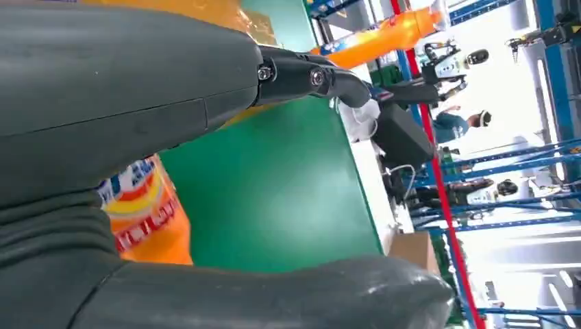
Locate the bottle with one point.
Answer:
(147,222)

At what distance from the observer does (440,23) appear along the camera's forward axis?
1.746ft

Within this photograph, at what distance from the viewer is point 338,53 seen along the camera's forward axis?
59.8 centimetres

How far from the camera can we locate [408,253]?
90.6 cm
